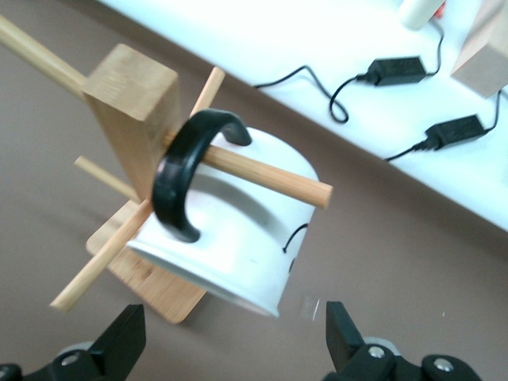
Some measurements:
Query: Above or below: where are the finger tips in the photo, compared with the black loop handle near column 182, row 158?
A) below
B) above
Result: A) below
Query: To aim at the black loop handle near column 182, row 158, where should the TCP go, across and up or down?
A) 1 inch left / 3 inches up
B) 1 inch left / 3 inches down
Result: A) 1 inch left / 3 inches up
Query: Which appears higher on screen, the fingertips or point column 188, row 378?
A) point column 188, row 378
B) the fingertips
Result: B) the fingertips
